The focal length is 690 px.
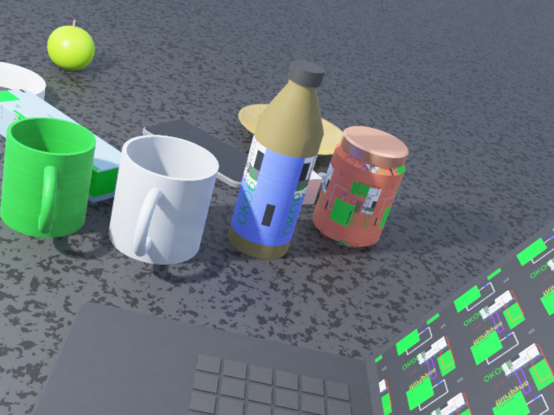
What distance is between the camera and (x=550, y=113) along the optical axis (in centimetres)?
140.8

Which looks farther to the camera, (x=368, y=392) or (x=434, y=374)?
(x=368, y=392)

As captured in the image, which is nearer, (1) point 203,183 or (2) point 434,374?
(2) point 434,374

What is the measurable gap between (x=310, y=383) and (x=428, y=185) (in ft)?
1.559

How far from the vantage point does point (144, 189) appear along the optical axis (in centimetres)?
56.4

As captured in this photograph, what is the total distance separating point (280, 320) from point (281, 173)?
12.8 centimetres

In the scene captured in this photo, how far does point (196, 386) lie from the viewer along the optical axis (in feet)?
1.518

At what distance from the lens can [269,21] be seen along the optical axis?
1.483 metres

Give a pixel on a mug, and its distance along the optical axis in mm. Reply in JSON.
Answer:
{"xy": [164, 195], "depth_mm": 564}

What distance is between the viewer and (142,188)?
22.23 inches

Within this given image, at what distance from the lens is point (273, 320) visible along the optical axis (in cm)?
57.0

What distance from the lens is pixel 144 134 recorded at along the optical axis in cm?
81.2

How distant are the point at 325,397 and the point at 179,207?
0.197 metres

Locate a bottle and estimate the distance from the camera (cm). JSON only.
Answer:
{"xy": [280, 166], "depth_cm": 60.2}

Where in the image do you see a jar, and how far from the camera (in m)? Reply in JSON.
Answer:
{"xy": [360, 187], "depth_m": 0.671}

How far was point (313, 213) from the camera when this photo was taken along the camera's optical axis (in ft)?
2.399

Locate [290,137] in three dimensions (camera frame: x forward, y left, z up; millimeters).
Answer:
(589, -11, 60)

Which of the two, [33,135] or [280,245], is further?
[280,245]

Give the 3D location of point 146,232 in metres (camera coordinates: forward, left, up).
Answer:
(0.541, 0.102, -0.019)
